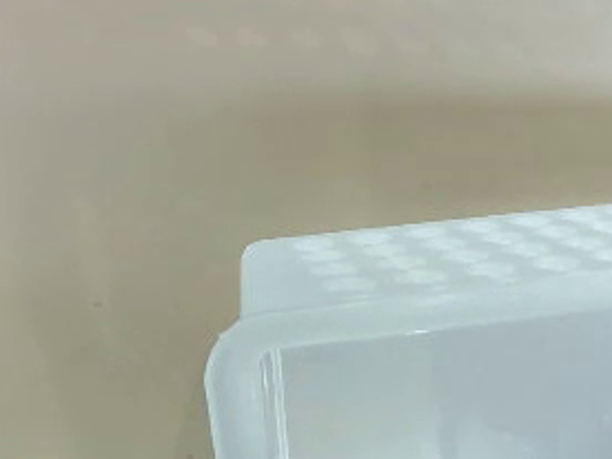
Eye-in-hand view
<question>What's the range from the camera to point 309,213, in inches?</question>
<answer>8.1 in</answer>
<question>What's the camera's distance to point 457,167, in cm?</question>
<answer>20.4 cm</answer>
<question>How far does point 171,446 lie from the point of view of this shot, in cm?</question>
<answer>22.4 cm</answer>
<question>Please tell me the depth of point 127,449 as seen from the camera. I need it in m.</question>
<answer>0.224 m</answer>
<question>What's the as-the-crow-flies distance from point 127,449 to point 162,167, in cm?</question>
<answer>8.4 cm</answer>
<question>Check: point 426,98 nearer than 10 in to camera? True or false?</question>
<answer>true</answer>
